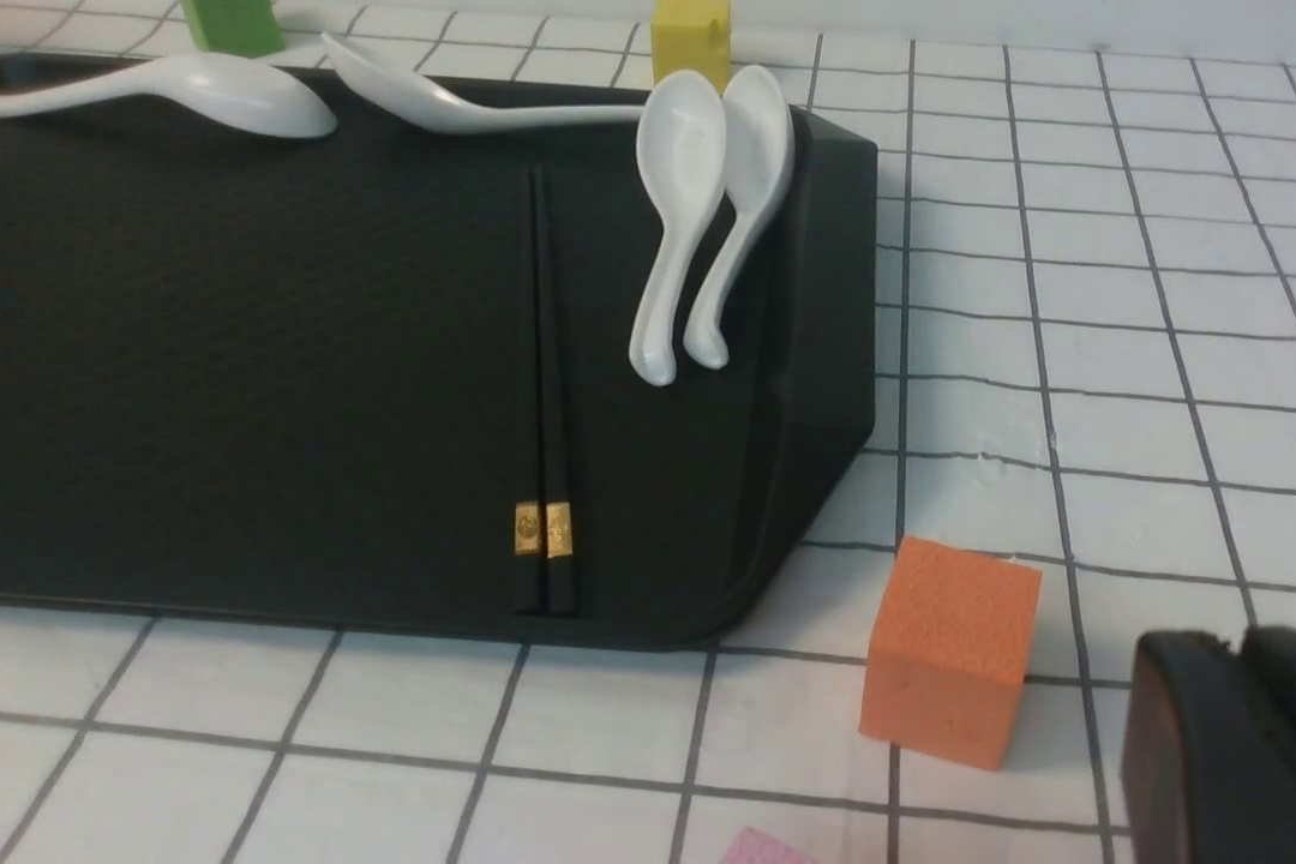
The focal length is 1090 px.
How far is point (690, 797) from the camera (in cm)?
24.9
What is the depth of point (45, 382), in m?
0.348
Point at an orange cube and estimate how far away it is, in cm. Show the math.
Location: (953, 648)
Endpoints: (925, 754), (973, 552)
Size in the image = sqrt((973 - 925)^2 + (754 - 552)^2) = 208 px
True size: about 4.8 cm
Distance = focal length * true size / size in the image = 1090 * 4.8 / 208 = 25.2 cm
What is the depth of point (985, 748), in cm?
24.9
